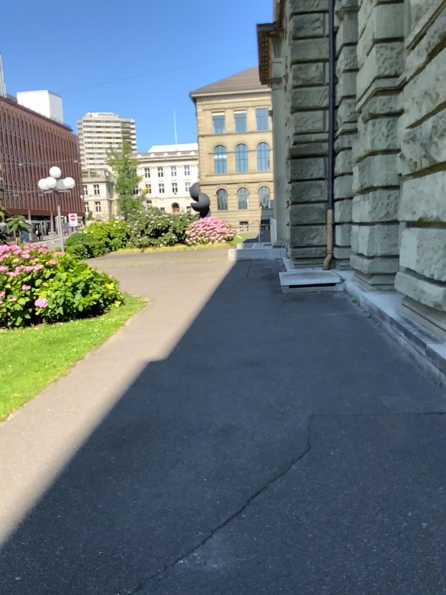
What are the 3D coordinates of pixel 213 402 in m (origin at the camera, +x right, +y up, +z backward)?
(-0.07, -0.90, -3.96)

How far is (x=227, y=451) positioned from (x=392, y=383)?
5.73ft

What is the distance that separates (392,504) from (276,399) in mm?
1531

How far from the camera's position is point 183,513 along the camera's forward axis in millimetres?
2523

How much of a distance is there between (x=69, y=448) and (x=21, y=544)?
978 millimetres

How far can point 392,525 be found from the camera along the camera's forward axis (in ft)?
7.66

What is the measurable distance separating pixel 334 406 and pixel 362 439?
0.55 m

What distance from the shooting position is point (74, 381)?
476 centimetres

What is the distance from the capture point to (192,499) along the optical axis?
8.66 ft

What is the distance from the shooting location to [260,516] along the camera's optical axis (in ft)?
8.11

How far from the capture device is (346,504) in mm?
2521

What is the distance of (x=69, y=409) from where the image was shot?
4023 millimetres

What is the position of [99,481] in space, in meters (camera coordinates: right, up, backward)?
(-0.72, -1.11, -2.87)

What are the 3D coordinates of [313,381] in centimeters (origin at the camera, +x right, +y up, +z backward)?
(81, -79, -431)

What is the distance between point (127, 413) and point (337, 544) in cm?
205

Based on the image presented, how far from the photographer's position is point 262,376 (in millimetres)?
4496

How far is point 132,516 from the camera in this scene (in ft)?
8.28
